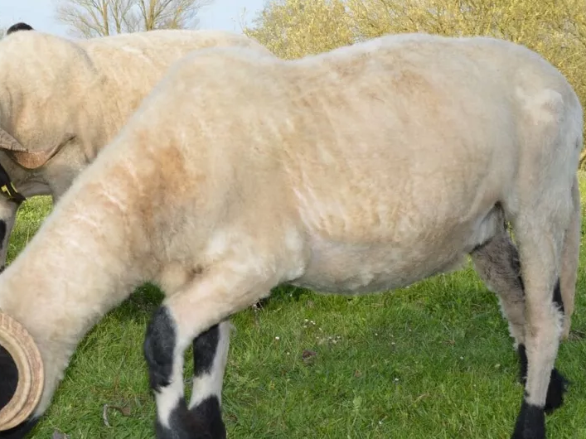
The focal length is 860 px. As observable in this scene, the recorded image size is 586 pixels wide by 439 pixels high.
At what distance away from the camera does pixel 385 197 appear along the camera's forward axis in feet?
14.4

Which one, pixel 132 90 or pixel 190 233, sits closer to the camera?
pixel 190 233

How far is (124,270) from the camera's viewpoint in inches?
158

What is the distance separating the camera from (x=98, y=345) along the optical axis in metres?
6.07

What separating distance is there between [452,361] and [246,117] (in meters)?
2.83

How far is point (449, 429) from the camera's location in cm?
510

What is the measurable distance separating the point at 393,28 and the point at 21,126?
20948 millimetres

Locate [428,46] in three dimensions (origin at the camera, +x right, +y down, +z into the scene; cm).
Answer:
(76, -98, 488)

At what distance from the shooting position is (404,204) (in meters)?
4.44

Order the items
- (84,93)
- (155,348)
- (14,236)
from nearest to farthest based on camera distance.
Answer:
(155,348), (84,93), (14,236)

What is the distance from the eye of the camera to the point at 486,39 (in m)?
5.25

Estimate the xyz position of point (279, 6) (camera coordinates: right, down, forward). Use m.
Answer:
(-0.52, -8.36, 33.26)

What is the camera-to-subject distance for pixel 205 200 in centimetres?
402

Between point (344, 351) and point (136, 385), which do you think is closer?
point (136, 385)

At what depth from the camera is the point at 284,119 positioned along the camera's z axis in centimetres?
434

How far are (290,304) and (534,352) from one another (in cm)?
301

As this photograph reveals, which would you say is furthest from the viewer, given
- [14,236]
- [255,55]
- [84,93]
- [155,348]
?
[14,236]

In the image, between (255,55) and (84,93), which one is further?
(84,93)

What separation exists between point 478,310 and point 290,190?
3846 mm

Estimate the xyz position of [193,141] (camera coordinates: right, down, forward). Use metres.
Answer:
(-0.48, -0.38, 4.11)

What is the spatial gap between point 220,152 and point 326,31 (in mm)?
25514

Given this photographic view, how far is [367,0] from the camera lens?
2745 centimetres

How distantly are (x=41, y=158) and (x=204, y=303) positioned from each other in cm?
352
